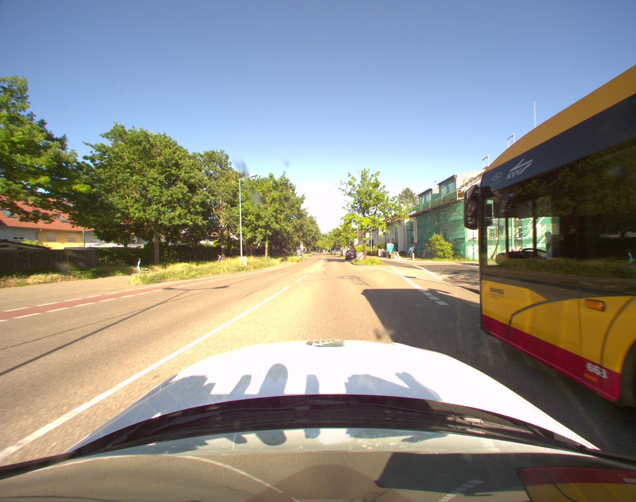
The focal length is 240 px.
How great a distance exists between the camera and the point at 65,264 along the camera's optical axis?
17627 mm

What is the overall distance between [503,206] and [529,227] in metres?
0.67

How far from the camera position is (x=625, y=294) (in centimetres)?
186

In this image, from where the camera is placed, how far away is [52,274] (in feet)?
46.8

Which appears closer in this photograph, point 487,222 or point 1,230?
point 487,222

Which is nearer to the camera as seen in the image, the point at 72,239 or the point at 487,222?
the point at 487,222

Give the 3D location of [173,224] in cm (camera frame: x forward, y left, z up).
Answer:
(2123, 1328, 224)

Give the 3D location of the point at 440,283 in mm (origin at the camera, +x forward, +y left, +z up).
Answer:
(10497, -5193, -1492)

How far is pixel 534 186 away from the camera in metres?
2.67

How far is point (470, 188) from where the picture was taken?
12.4ft

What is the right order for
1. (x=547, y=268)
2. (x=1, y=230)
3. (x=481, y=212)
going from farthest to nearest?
(x=1, y=230), (x=481, y=212), (x=547, y=268)

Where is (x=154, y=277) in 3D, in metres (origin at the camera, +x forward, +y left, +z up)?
(14.68, 10.37, -1.71)

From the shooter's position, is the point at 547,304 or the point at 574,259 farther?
the point at 547,304

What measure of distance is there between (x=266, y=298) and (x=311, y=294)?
153 centimetres

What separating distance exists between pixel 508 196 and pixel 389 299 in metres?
4.80

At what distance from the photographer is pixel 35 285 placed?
12853mm

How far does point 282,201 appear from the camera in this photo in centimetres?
2735

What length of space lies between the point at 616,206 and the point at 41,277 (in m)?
22.0

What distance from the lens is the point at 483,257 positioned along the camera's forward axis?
3.72 meters

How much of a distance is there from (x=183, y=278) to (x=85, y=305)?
314 inches

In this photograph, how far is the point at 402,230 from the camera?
46255 millimetres

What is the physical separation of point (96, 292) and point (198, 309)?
890cm

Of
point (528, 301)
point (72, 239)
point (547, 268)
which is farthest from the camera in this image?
point (72, 239)
